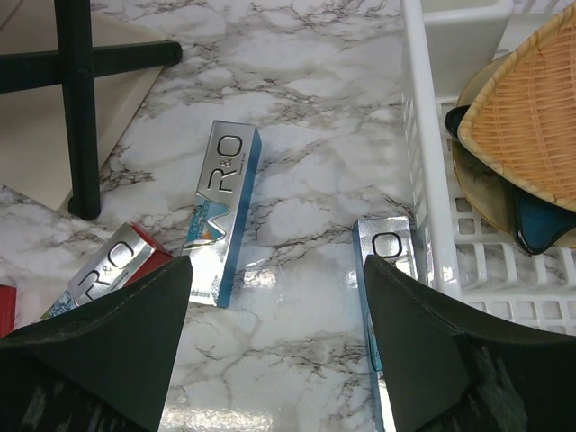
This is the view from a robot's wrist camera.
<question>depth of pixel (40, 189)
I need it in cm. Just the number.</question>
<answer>38.6</answer>
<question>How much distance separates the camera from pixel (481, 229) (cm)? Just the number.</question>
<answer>34.4</answer>
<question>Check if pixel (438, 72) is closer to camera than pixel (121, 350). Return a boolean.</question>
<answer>false</answer>
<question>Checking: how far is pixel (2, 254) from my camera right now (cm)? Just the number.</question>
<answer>40.2</answer>
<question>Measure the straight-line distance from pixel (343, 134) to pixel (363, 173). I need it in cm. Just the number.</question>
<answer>5.1</answer>
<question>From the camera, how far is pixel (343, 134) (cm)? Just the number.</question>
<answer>39.5</answer>
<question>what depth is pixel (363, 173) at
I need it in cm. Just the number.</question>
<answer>38.0</answer>
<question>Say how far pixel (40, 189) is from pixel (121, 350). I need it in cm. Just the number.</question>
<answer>38.5</answer>
